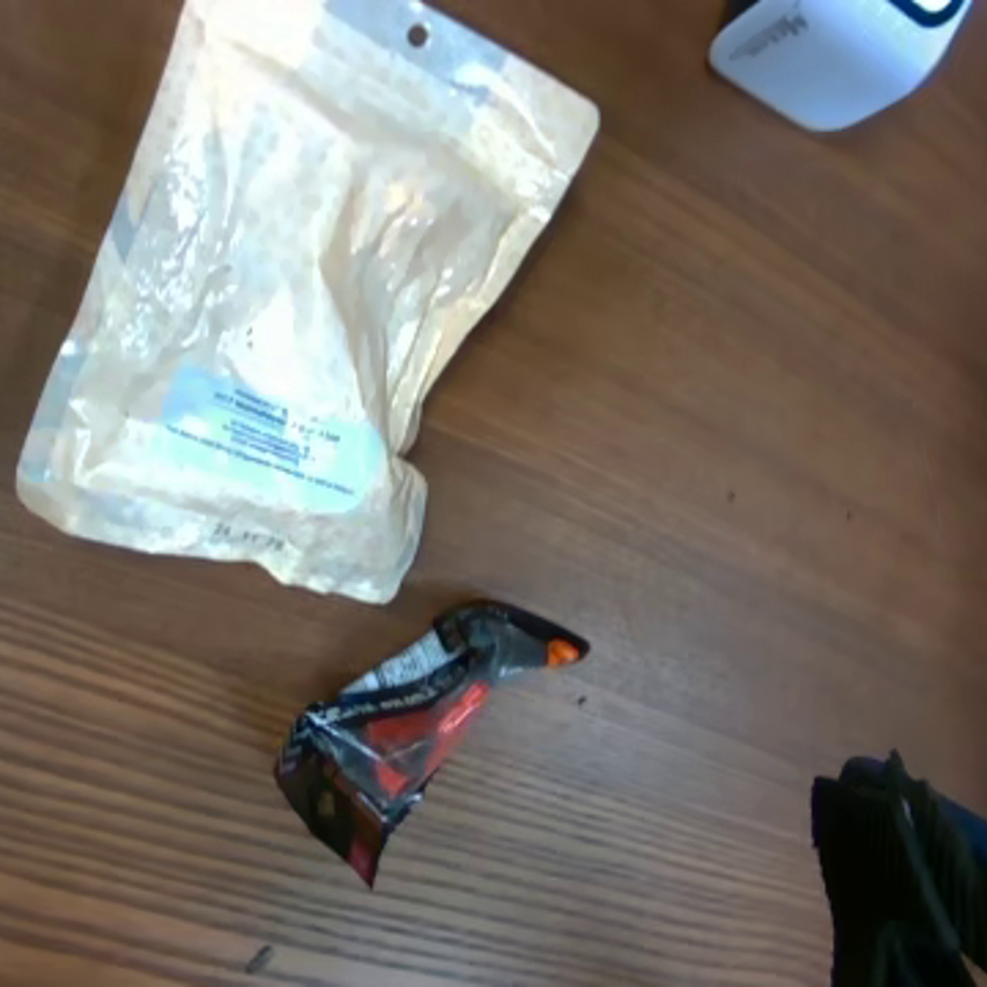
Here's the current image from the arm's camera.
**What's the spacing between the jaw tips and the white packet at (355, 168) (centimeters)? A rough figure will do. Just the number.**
27

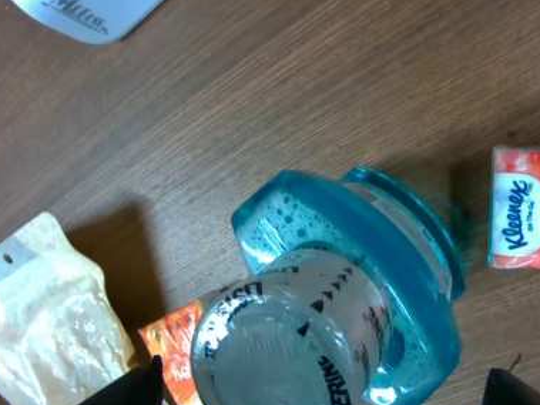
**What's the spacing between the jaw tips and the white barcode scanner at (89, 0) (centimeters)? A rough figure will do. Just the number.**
24

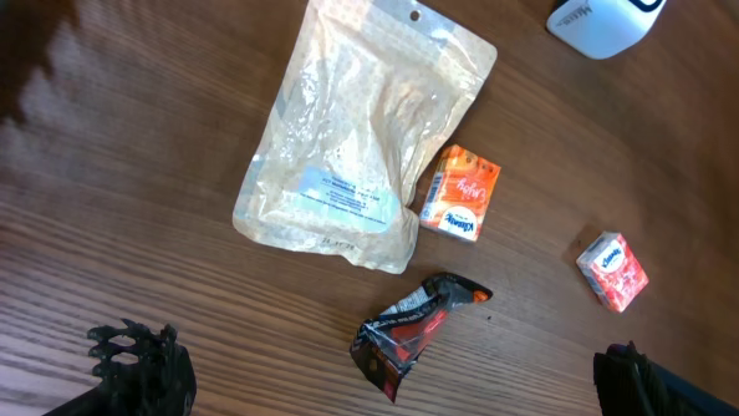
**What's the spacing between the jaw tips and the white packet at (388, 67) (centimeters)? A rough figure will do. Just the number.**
28

